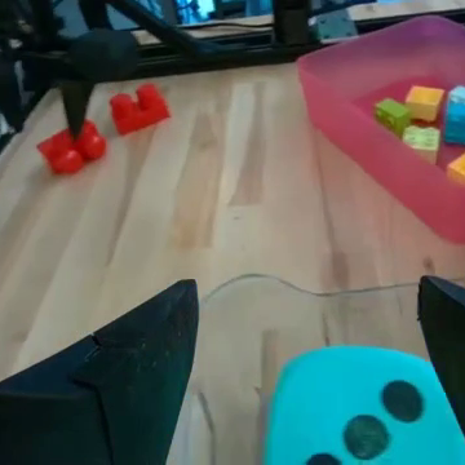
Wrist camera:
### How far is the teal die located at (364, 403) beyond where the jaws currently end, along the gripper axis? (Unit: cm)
4.3 centimetres

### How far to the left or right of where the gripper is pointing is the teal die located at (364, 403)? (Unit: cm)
right 2.5 centimetres

